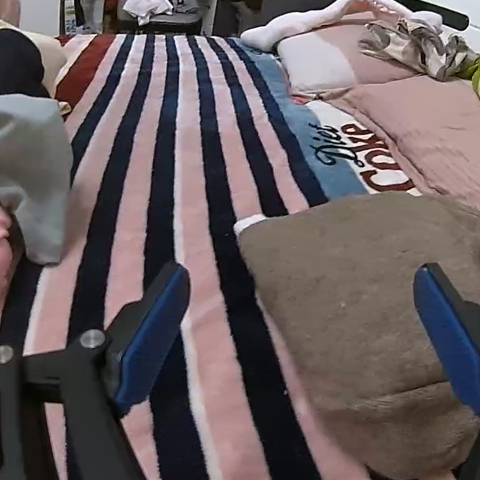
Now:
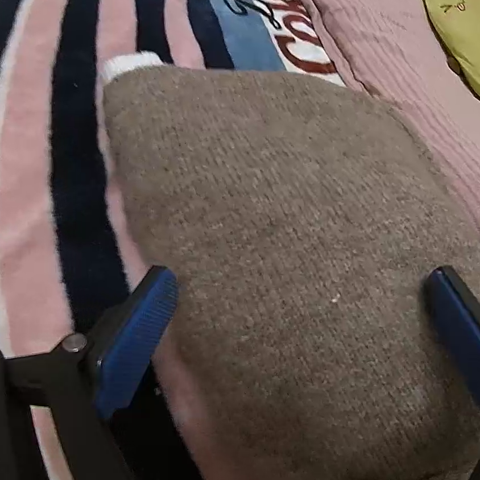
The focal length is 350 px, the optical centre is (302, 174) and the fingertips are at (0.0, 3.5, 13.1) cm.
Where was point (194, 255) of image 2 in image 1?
[296, 315]
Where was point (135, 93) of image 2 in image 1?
[254, 236]
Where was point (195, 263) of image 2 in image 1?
[297, 319]
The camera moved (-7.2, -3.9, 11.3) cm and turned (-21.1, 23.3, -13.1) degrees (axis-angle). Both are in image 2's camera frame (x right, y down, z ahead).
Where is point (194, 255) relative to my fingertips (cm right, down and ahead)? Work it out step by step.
In image 1: (296, 315)
Lens distortion: too large to triangulate
Depth by eye ≈ 12.0 cm
Right of the camera ≈ -3.9 cm
Down from the camera ≈ 2.9 cm
From the fingertips = (right, down, depth) - fingertips = (-3.9, 2.9, 12.0) - (0.0, 3.5, 13.1) = (-3.9, -0.6, -1.1) cm
Between the fingers? maybe
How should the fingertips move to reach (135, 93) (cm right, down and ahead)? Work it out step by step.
In image 1: (254, 236)
Lens distortion: too large to triangulate
Depth by eye ≈ 16.2 cm
Right of the camera ≈ -8.6 cm
Down from the camera ≈ -4.2 cm
From the fingertips = (right, down, depth) - fingertips = (-8.6, -4.2, 16.2) - (0.0, 3.5, 13.1) = (-8.6, -7.7, 3.1) cm
Between the fingers? no
